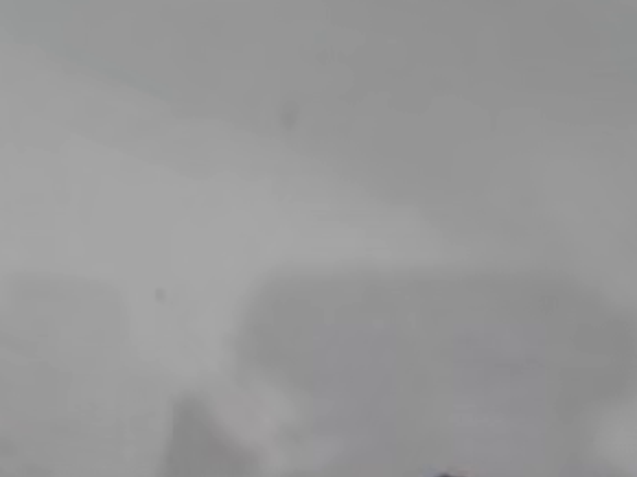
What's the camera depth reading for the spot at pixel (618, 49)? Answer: The spot at pixel (618, 49) sits about 11.0 inches away.
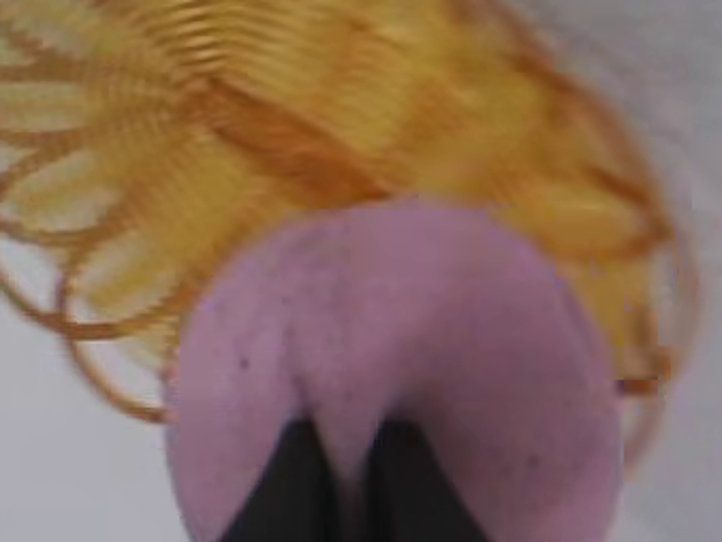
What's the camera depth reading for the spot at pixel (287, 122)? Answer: The spot at pixel (287, 122) sits about 10.3 inches away.
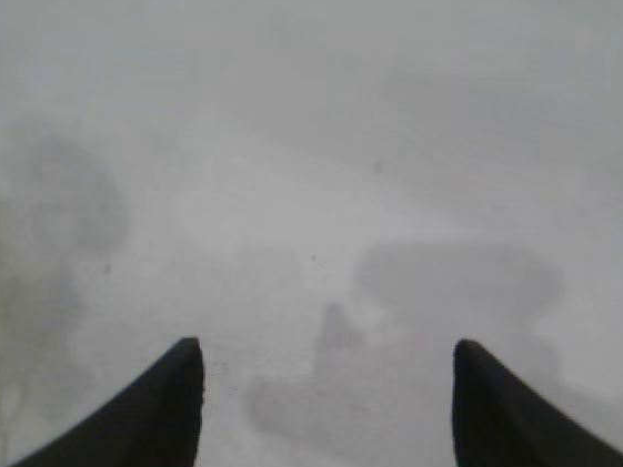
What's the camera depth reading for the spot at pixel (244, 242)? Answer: The spot at pixel (244, 242) sits about 11.5 inches away.
